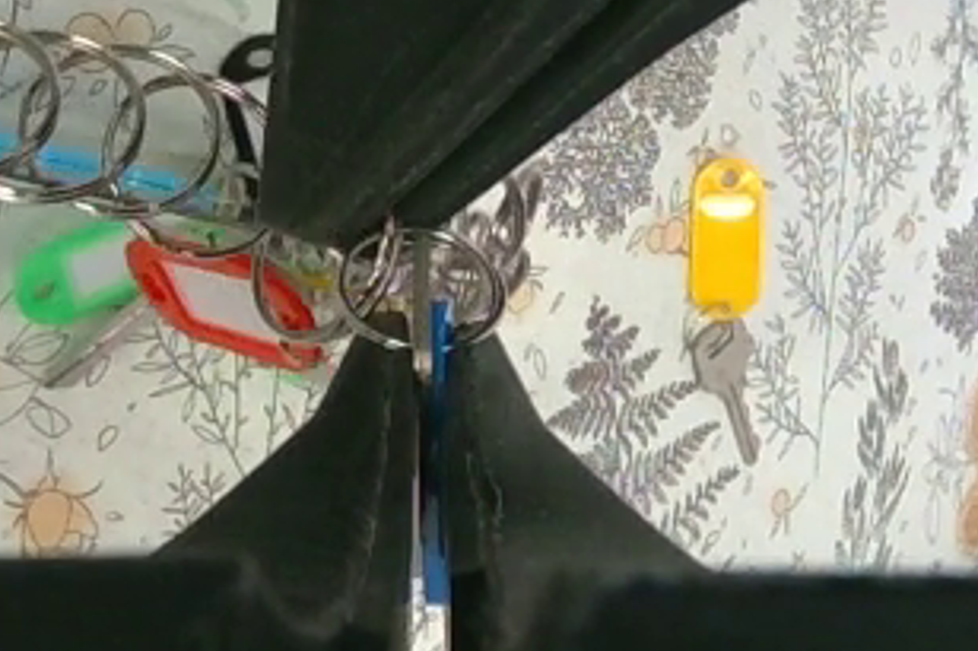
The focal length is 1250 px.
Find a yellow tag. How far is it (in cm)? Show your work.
Pixel: (728, 195)
Endpoints: (723, 316), (731, 161)
Apparent size = sqrt((731 - 723)^2 + (316 - 161)^2) = 155 px
Actual size ≈ 4.7 cm
Depth = focal length * actual size / apparent size = 1250 * 4.7 / 155 = 37.9 cm
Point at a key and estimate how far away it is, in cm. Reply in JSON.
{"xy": [722, 350], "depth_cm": 38.5}
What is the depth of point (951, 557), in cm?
47.2
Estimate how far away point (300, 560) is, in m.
0.077
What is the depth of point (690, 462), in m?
0.382
